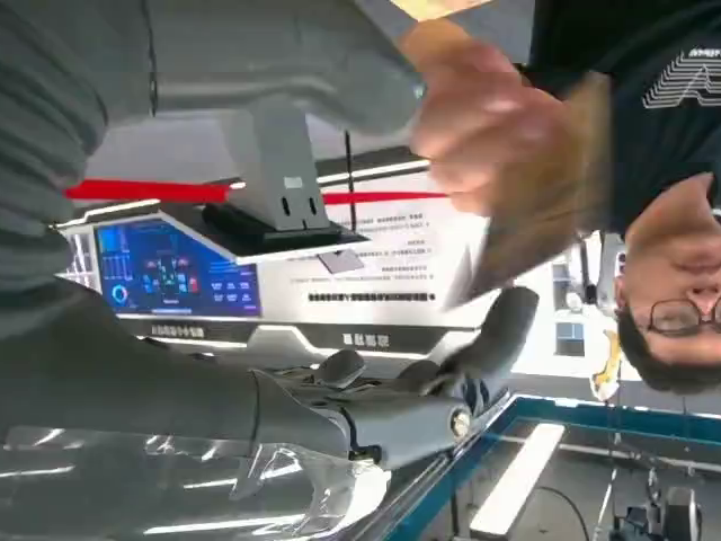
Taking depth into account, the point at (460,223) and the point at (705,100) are 235.0 in apart.
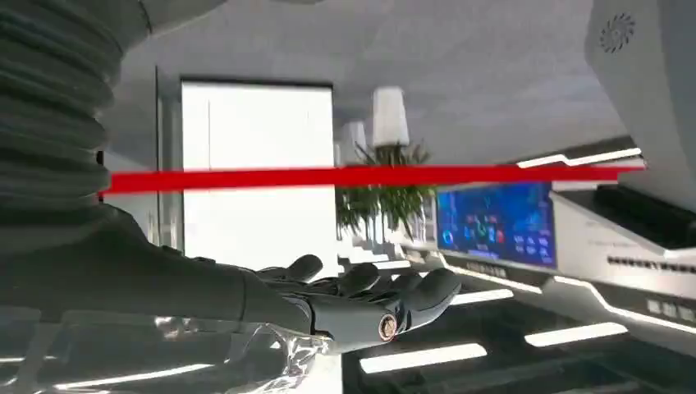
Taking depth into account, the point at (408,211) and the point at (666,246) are 82.1 in apart.
